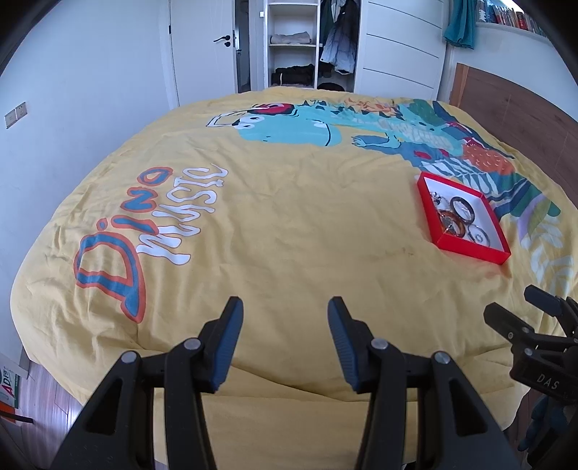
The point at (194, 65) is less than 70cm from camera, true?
no
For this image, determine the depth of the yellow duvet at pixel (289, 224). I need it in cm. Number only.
35.3
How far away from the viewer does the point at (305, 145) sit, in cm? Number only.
54.6
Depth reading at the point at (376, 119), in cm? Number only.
76.3
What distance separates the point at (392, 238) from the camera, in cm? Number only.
33.8
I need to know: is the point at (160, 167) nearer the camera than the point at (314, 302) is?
no
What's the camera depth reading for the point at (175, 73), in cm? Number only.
158.3
